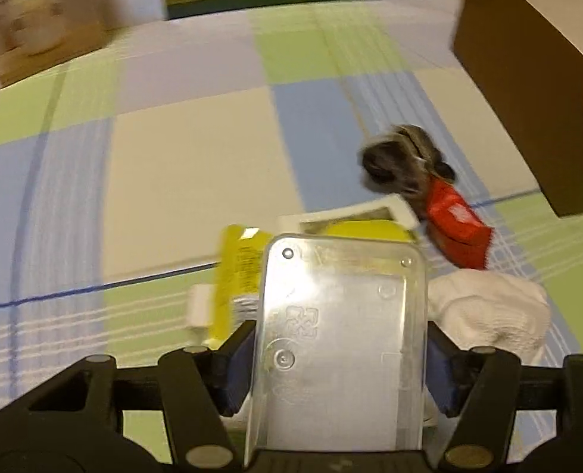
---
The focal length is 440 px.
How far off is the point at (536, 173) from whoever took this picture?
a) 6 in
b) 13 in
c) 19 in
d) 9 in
b
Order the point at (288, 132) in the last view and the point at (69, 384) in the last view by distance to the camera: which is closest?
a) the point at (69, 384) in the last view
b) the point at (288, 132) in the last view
a
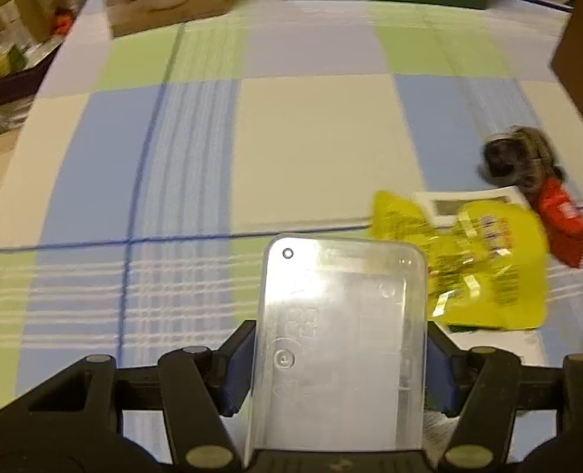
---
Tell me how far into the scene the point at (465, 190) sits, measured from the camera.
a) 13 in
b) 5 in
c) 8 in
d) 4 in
a
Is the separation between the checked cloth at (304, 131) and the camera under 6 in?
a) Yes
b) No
b
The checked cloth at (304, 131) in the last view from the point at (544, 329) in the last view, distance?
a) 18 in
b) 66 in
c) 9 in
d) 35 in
c
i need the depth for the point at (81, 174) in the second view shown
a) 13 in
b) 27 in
a
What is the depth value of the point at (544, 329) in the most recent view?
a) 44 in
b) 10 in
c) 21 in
b
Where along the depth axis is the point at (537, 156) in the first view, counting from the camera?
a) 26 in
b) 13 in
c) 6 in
b
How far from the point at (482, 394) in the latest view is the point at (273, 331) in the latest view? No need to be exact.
3 in
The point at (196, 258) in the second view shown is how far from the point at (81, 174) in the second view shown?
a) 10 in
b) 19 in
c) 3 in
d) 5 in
d
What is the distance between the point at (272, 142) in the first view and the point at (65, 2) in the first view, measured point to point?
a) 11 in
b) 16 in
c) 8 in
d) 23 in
a
